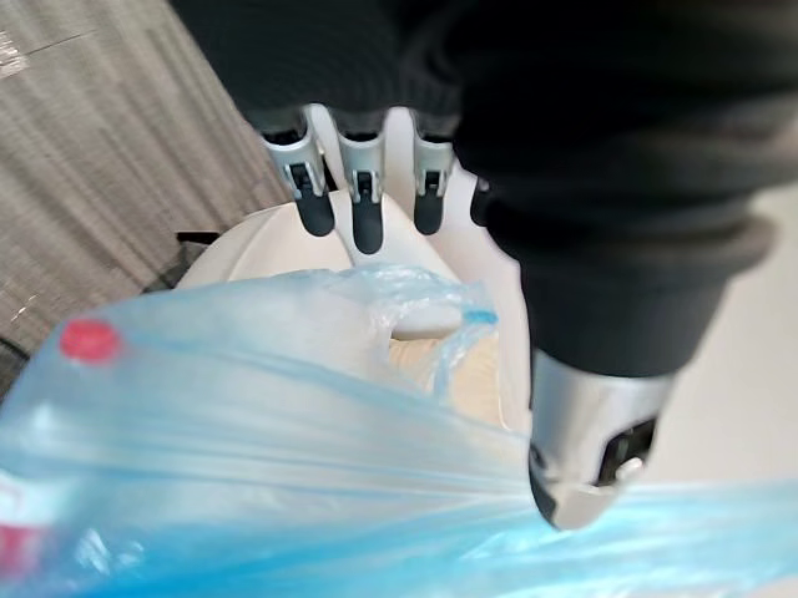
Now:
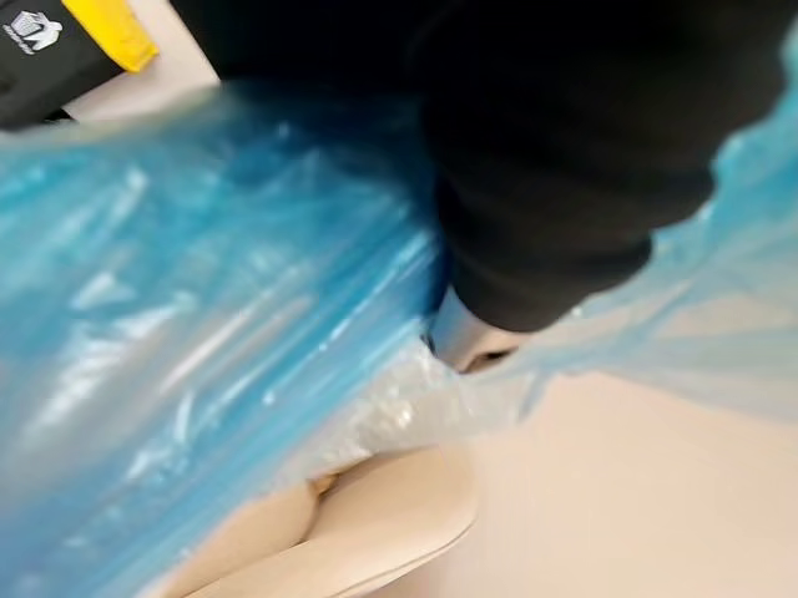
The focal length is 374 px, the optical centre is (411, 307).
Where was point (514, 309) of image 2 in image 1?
on the gripper
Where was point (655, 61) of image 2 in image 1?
on the gripper
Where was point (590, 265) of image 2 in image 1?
on the gripper
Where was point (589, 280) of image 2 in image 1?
on the gripper
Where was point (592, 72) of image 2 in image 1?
on the gripper
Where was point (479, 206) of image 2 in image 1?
on the gripper
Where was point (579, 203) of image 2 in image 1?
on the gripper
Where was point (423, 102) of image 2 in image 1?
on the gripper
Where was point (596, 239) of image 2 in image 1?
on the gripper
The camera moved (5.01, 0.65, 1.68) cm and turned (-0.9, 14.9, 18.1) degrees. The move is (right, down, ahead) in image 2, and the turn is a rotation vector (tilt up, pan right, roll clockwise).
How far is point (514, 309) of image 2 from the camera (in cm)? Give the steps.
Match in image 1: it moves with the camera, so can't triangulate
Estimated depth ≈ 8.7 cm
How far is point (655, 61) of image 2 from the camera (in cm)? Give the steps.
Match in image 1: it moves with the camera, so can't triangulate
Estimated depth ≈ 4.2 cm
